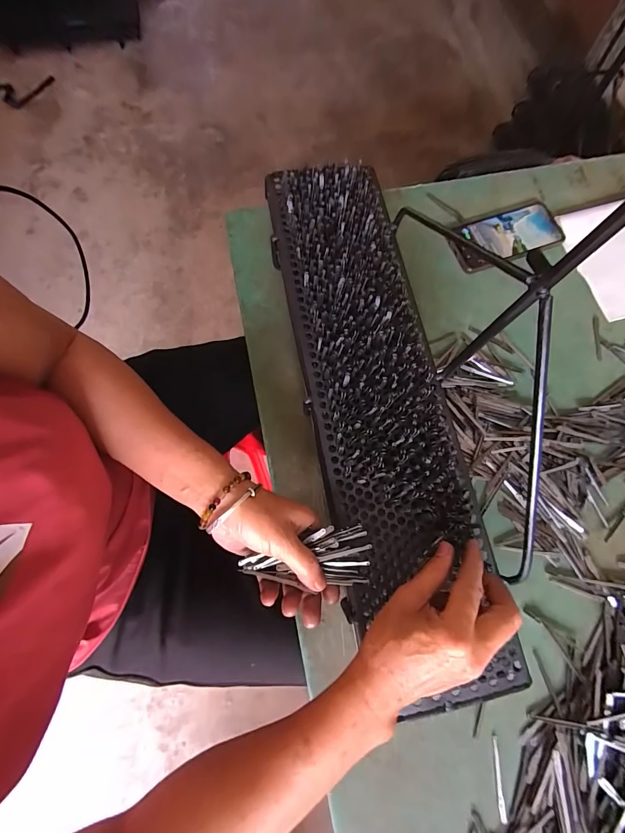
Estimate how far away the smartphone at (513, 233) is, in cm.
50.3
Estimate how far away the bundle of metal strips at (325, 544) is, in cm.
30.4
